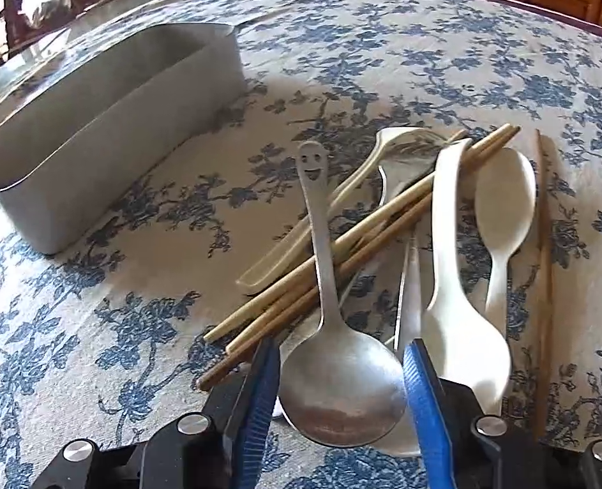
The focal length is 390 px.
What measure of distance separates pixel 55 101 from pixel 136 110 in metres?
0.12

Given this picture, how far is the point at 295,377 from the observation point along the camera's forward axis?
12.8 cm

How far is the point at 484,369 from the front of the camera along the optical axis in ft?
0.36

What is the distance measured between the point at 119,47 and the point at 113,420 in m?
0.30

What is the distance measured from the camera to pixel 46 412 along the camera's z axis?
14.1 centimetres

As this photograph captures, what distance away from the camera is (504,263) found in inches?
6.33

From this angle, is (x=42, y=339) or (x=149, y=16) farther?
(x=149, y=16)

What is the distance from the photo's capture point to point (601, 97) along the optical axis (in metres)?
0.26

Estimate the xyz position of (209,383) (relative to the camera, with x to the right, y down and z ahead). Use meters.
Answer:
(-0.037, 0.054, 0.145)

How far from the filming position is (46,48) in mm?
605

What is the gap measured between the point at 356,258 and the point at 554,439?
11.0 cm

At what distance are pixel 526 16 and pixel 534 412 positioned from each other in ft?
1.75

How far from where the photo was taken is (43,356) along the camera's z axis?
16.0 cm

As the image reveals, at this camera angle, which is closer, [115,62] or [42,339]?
[42,339]

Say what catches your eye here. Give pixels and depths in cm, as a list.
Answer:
- white plastic spoons (497, 212): 17.4 cm

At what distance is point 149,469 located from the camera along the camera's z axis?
6.3 cm

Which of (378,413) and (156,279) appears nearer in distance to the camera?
(378,413)

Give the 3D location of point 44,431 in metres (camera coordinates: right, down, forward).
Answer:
(-0.119, 0.082, 0.135)
